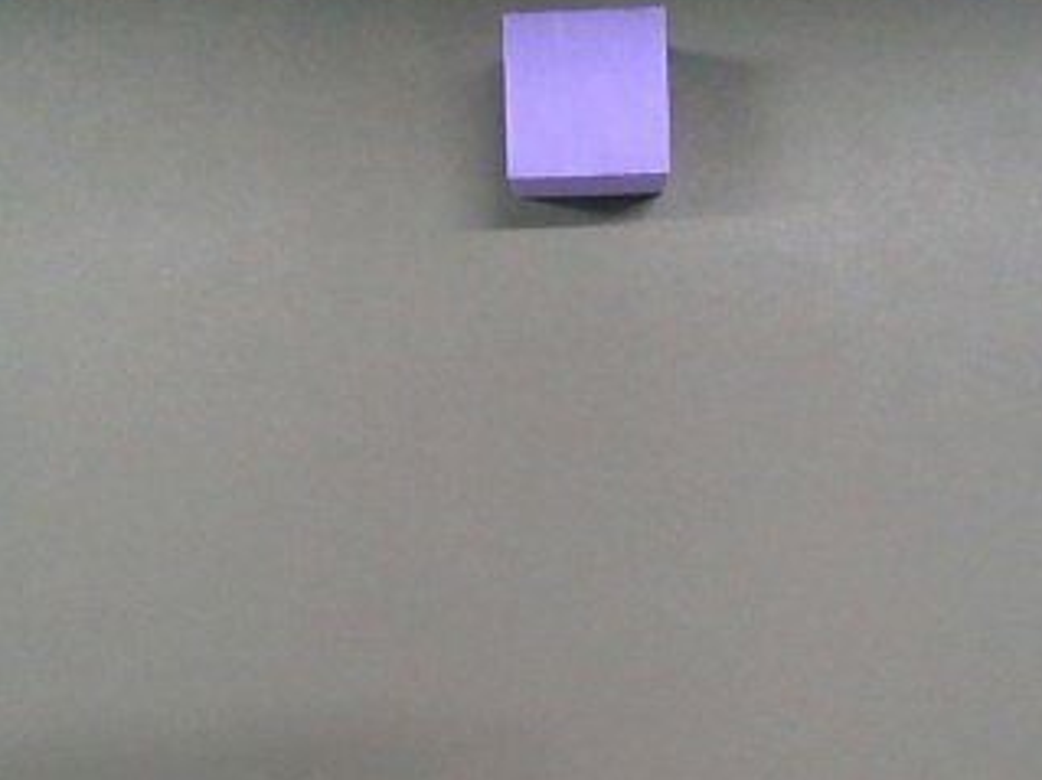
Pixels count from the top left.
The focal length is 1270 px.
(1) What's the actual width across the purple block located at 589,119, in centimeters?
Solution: 6.0 centimeters
